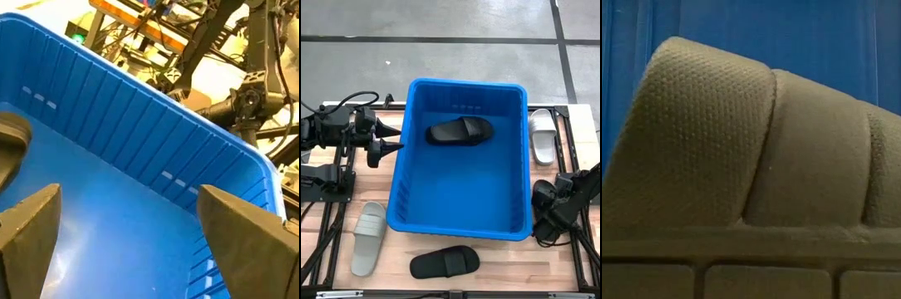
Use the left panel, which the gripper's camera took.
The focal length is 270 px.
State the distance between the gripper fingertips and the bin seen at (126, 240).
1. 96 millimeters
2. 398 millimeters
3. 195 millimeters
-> 2.
